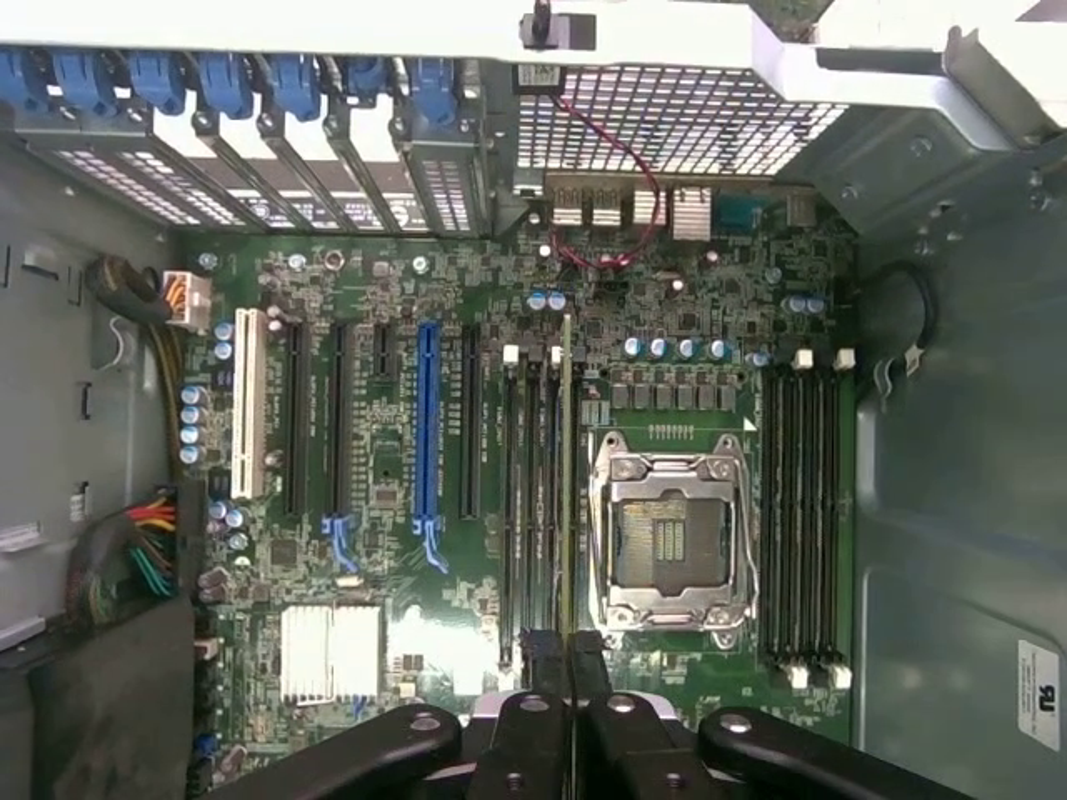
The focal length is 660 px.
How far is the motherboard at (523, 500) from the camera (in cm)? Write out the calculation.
Real span ≈ 30.3 cm
Edge pixels: (210, 508), (850, 492)
Span in pixels = √((850 − 210)² + (508 − 492)²) = 640 px
Distance = focal length × real span / span in pixels = 660 × 30.3 / 640 = 31.2 cm
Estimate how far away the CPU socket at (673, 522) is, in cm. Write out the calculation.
Real span ≈ 8.3 cm
Edge pixels: (671, 629), (675, 454)
Span in pixels = √((675 − 671)² + (629 − 454)²) = 175 px
Distance = focal length × real span / span in pixels = 660 × 8.3 / 175 = 31.3 cm
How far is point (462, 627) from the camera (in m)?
0.310
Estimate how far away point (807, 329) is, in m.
0.320
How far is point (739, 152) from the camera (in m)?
0.259
